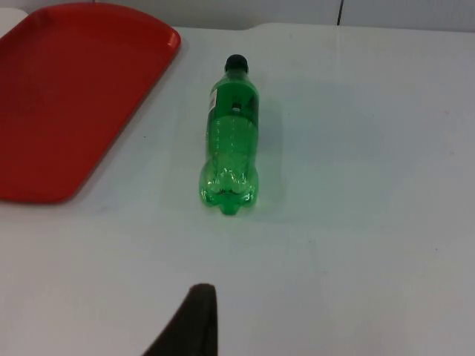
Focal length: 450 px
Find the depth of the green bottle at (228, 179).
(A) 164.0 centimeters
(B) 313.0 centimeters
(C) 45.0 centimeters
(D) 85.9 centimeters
(C) 45.0 centimeters
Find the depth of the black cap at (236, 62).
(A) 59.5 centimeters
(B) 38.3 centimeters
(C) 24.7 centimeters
(A) 59.5 centimeters
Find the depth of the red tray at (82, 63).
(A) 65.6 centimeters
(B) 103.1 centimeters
(A) 65.6 centimeters
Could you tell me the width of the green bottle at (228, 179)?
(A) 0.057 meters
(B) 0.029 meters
(A) 0.057 meters
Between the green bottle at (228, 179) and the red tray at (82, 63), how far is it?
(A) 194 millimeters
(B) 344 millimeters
(B) 344 millimeters
